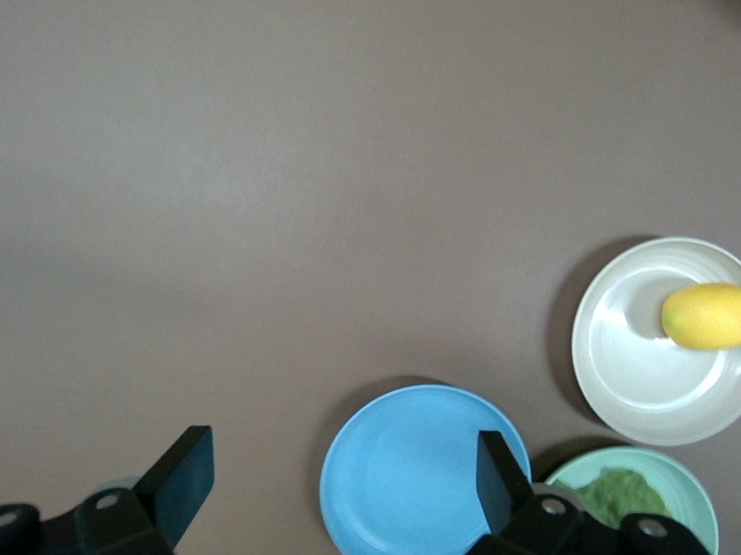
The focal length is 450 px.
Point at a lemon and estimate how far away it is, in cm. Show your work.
Position in the image: (701, 315)
Edges: (701, 285), (701, 349)
Apparent size = 349 - 285 = 64 px
Real size ≈ 5.8 cm
Depth = focal length * real size / apparent size = 450 * 5.8 / 64 = 40.8 cm
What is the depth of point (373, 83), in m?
0.42
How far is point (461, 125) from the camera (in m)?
0.42
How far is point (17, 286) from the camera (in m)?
0.41
